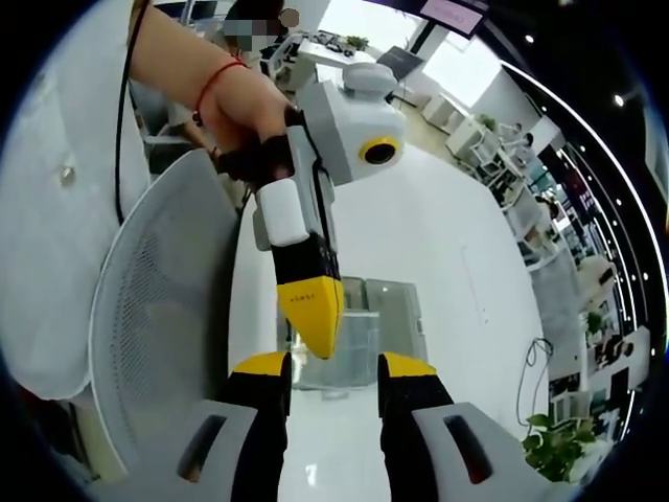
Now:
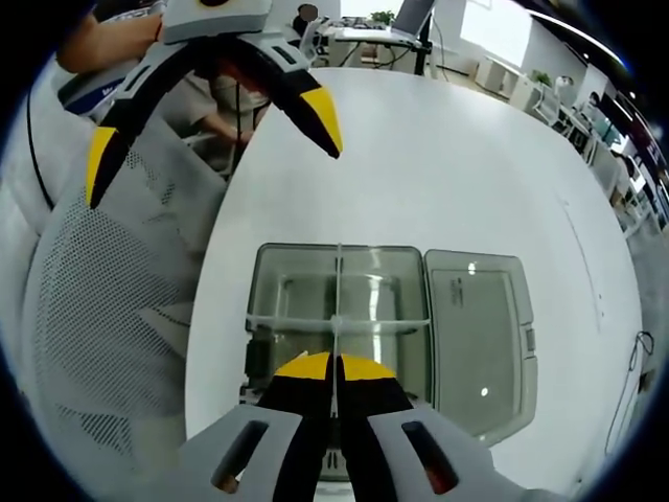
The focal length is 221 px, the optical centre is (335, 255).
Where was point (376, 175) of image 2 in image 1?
[336, 228]
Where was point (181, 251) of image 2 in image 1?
[213, 265]
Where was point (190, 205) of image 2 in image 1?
[220, 232]
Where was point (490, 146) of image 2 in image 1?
[412, 207]
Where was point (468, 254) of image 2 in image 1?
[383, 282]
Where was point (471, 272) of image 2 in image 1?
[385, 291]
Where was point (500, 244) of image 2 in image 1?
[404, 275]
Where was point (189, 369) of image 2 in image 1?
[231, 346]
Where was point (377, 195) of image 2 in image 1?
[337, 242]
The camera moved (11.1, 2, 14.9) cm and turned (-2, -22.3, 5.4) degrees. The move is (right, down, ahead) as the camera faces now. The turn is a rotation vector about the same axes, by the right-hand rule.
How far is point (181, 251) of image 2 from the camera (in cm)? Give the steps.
Same point in image 1: (213, 265)
Lens distortion: too large to triangulate
Depth by eye ≈ 19.7 cm
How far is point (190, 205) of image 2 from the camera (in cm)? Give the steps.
Same point in image 1: (220, 232)
Lens distortion: too large to triangulate
Depth by eye ≈ 20.6 cm
